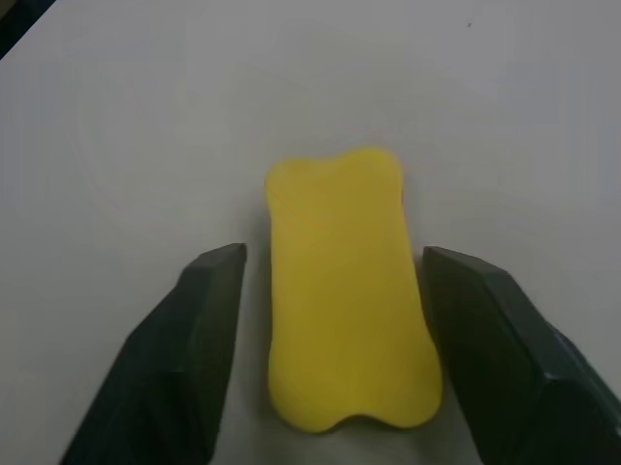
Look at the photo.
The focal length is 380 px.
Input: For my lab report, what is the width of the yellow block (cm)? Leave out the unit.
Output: 3.4
